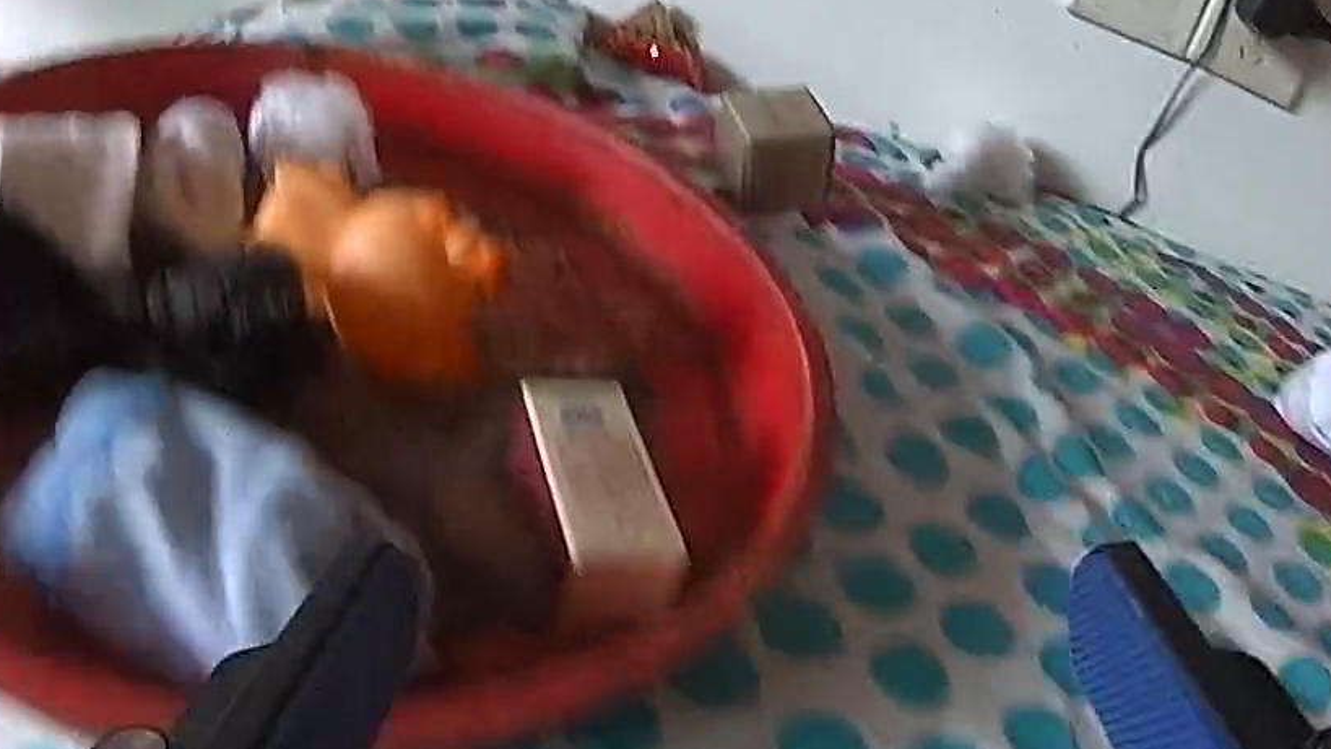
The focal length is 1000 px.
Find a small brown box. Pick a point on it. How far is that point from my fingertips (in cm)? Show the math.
Where the fingertips would meet: pixel (737, 530), depth ≈ 13.1 cm
Small brown box: pixel (779, 142), depth ≈ 44.5 cm
Ahead = object depth - fingertip depth = 44.5 - 13.1 = 31.4 cm
Right of the fingertips ≈ 1.8 cm
Down from the fingertips ≈ -9.2 cm
Distance = √(ahead² + right² + down²) = √(31.4² + 1.8² + (-9.2)²) = 32.8 cm
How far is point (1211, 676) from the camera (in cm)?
8.5
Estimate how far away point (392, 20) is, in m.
0.48
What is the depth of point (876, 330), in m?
0.41
